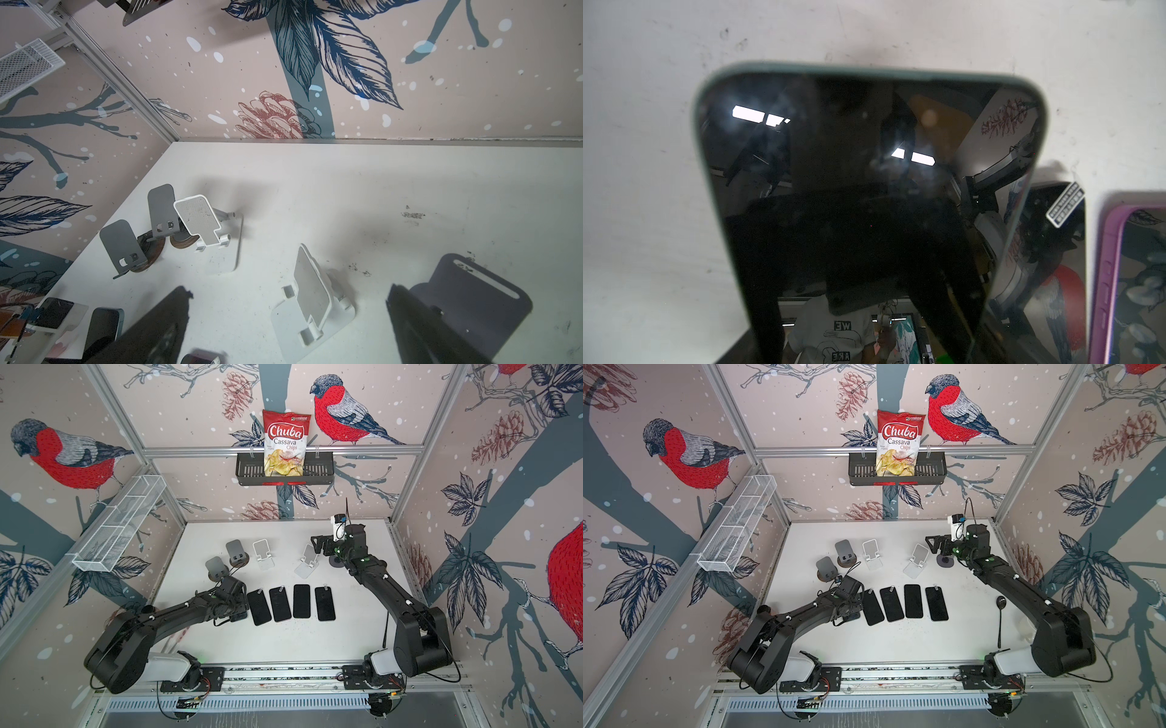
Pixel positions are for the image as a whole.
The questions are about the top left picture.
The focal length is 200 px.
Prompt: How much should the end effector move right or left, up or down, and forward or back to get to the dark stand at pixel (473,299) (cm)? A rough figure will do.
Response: 16 cm right, then 7 cm down, then 5 cm forward

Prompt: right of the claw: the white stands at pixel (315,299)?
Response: yep

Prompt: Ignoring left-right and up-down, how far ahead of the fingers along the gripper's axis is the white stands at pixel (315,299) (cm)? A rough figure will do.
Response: 7 cm

